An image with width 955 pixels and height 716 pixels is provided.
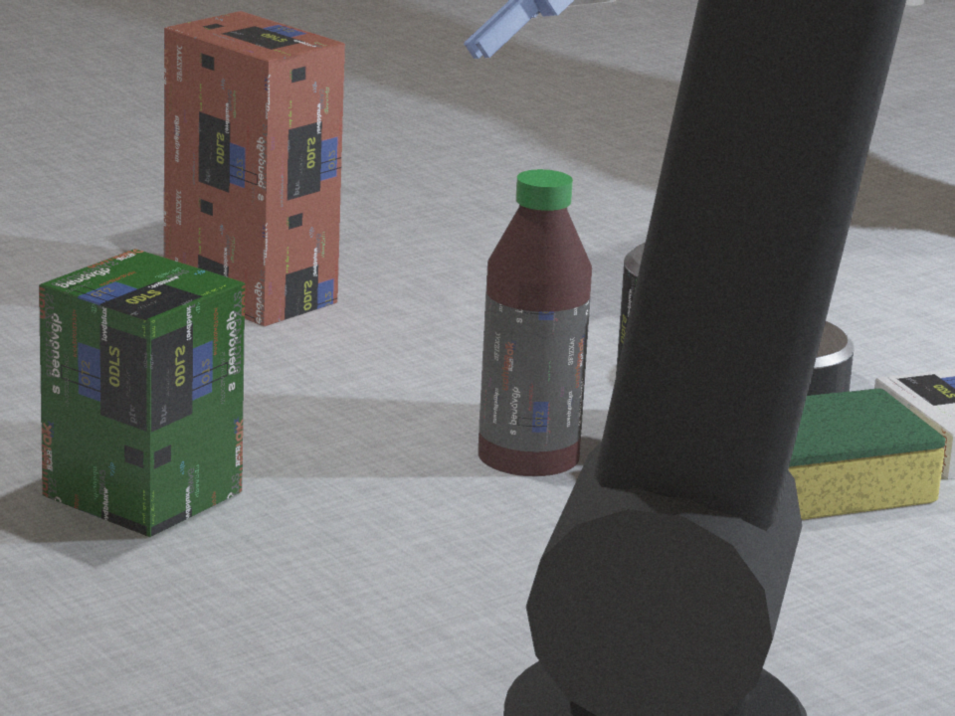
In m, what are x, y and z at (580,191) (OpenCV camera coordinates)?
(0.074, -0.120, 1.925)

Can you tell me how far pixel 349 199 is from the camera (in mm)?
1885

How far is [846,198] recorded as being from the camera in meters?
1.051

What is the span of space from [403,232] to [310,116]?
0.698 ft

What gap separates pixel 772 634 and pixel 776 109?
216 mm

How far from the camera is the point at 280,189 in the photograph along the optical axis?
64.10 inches

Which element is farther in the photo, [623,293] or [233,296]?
[623,293]

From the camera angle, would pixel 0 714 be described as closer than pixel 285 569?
Yes

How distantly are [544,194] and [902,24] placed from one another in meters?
1.059

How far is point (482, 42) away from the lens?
5.022 feet

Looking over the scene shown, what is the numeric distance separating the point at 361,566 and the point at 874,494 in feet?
0.942

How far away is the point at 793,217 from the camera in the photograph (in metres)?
1.040

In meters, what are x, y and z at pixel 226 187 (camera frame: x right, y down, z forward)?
(-0.154, -0.105, 1.644)

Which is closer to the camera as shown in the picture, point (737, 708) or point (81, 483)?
point (737, 708)

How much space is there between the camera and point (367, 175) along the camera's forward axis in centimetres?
193.6

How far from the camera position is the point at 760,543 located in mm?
1100

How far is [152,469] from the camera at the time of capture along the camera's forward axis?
4.473ft

